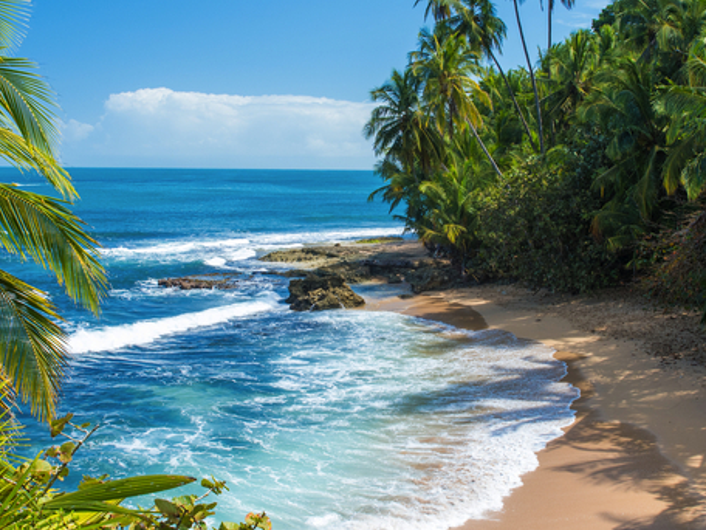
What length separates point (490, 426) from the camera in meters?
12.5

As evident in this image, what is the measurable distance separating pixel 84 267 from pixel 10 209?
25.4 inches

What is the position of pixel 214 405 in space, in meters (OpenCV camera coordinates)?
(-2.82, 2.86, 15.35)

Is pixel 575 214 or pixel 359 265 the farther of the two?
pixel 359 265

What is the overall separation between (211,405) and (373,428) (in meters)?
4.14

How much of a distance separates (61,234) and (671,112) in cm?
1403

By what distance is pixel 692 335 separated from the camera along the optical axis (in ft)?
52.4

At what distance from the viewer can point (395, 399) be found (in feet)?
47.7

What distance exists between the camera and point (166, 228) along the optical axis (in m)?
63.1

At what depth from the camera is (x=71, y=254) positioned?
17.9 ft

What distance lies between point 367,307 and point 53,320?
19932mm

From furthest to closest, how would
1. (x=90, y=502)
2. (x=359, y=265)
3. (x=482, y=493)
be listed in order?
1. (x=359, y=265)
2. (x=482, y=493)
3. (x=90, y=502)

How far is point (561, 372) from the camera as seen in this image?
1563 centimetres

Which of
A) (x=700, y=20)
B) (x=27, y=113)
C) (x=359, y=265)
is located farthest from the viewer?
(x=359, y=265)

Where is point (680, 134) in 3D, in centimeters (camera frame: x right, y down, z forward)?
(756, -302, 1666)

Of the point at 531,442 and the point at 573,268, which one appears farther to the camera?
the point at 573,268

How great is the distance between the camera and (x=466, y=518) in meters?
9.11

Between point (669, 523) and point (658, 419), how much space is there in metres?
3.83

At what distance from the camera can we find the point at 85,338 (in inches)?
882

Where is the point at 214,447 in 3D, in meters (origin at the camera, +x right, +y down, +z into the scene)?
(-2.33, 3.08, 12.74)

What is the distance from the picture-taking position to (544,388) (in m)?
14.6

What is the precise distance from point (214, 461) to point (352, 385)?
448cm

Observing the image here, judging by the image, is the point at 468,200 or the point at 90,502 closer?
the point at 90,502
